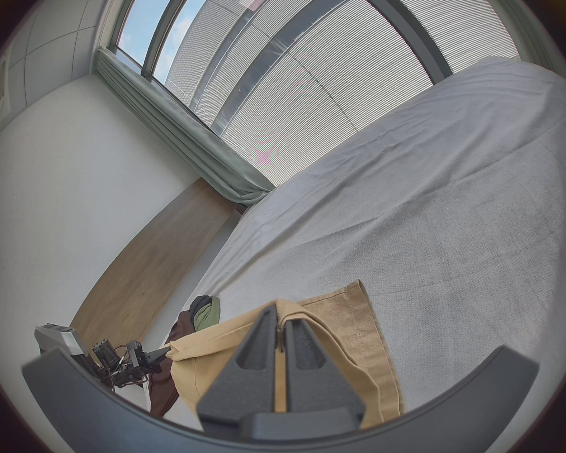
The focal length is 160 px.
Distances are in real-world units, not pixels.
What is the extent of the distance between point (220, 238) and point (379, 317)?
3.717 ft

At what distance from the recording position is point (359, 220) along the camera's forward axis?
0.301 metres

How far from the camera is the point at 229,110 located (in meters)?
0.926

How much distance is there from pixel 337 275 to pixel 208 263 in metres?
0.982

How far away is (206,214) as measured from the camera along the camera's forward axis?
1.134 metres

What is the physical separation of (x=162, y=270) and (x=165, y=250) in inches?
4.83

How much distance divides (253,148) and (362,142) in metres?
0.771

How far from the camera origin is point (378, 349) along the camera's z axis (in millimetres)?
129

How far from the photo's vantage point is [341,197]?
0.406 m

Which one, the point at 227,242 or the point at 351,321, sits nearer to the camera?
the point at 351,321

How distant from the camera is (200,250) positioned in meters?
1.007

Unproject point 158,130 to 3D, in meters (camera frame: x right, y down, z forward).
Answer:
(-1.009, -0.772, 0.961)

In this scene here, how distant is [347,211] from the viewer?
0.347 meters

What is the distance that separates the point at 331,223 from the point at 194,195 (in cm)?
111.5

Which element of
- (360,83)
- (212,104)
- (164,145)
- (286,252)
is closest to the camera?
(286,252)

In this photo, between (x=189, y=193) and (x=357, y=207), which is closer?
(x=357, y=207)

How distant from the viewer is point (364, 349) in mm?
138

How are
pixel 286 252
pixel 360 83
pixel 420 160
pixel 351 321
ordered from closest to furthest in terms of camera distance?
pixel 351 321, pixel 420 160, pixel 286 252, pixel 360 83

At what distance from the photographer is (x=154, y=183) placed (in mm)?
962

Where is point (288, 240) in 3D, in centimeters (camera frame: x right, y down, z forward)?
(1.5, 3.9, 45.7)

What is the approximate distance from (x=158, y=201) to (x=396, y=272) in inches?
51.22

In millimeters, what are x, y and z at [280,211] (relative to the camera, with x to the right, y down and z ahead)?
(-12, -68, 706)

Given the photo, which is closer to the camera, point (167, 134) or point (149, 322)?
point (149, 322)
